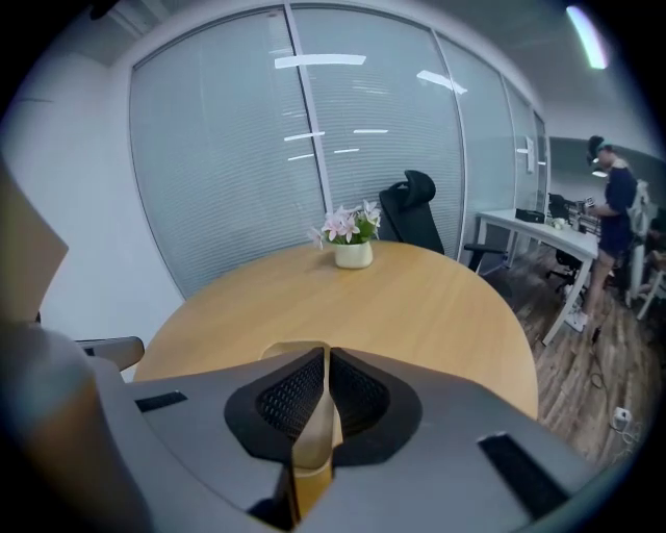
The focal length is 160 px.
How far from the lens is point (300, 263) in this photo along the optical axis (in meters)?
0.590

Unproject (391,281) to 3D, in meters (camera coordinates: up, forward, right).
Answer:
(-0.031, 0.389, 0.152)

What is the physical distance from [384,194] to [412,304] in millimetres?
496

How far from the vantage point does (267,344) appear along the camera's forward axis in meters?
0.268

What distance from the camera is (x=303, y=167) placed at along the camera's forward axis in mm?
686

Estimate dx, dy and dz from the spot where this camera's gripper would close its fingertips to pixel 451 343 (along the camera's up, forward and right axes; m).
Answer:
(-0.066, 0.098, 0.198)

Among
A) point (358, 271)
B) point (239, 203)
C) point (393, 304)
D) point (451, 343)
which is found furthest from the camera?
point (239, 203)

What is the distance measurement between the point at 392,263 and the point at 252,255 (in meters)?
0.720

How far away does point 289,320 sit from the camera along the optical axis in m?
0.321

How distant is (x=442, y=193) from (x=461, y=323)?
1039mm

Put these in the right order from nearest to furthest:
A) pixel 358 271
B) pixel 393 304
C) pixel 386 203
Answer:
pixel 393 304 < pixel 358 271 < pixel 386 203

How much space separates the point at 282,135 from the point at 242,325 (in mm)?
814

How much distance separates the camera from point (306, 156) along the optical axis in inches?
26.22

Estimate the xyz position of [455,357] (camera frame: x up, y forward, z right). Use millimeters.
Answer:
(-132, 182, 184)

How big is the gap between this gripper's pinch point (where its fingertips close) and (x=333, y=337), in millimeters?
172

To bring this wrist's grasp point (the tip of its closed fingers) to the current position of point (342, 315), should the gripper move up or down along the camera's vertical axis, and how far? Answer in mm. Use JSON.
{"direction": "down", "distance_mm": 41}

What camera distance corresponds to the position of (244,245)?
78.0 centimetres

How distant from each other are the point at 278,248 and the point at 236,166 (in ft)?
1.551

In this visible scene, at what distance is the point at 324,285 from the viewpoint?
0.424 m

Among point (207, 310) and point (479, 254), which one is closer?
point (207, 310)

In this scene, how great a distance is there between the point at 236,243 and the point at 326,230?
1.959 ft

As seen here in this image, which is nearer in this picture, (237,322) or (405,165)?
(237,322)

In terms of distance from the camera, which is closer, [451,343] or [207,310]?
[451,343]

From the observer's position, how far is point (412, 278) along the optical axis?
38.3 centimetres

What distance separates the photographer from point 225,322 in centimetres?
33.8

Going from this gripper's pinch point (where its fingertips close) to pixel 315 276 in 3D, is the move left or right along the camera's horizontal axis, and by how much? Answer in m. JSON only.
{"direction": "left", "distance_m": 0.045}

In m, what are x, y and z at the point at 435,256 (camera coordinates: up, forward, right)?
(0.042, 0.464, 0.339)
